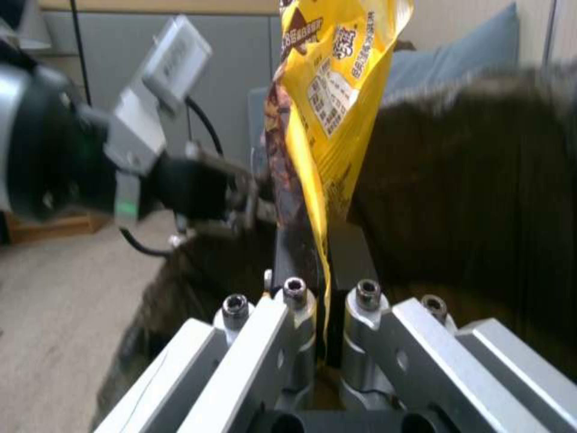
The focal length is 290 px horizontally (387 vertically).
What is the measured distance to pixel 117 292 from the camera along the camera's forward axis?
1.032 metres

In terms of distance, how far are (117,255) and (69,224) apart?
1.588 ft

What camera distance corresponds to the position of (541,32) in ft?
2.845

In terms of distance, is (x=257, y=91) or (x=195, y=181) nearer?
(x=195, y=181)

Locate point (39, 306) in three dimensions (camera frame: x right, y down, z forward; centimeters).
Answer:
(-84.5, 22.8, 98.3)

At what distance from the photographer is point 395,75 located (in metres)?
1.158

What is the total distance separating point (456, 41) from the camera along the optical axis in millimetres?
1036

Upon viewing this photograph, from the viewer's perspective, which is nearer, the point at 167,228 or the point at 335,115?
the point at 335,115

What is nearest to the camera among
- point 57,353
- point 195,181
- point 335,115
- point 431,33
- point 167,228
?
point 335,115

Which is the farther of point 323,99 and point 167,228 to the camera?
point 167,228

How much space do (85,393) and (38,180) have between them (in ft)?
2.083

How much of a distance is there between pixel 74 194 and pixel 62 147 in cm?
2.5

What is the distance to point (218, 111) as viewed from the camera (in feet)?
6.321

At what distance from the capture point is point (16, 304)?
3.295 feet

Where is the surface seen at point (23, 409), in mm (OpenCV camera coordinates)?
(-556, 304, 610)

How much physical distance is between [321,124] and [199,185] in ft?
0.262

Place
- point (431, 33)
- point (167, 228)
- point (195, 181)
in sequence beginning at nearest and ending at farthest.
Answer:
point (195, 181) → point (431, 33) → point (167, 228)

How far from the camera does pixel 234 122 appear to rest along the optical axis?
1965mm

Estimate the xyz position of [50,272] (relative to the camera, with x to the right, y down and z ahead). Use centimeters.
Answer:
(-100.5, 17.7, 122.1)

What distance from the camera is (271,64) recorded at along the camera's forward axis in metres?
1.927

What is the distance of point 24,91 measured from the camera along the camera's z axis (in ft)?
0.545

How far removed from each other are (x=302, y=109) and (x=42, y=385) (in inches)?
33.18

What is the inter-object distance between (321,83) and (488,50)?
43.42 inches
